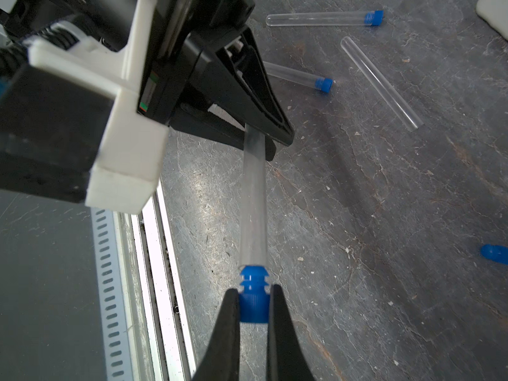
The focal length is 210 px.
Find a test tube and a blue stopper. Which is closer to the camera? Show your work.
Test tube: pixel (363, 17), depth ≈ 30.0 cm
Blue stopper: pixel (253, 297), depth ≈ 8.8 cm
Depths: 8.8 < 30.0
Closer: blue stopper
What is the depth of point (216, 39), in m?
0.119
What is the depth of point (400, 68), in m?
0.279
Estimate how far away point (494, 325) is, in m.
0.210
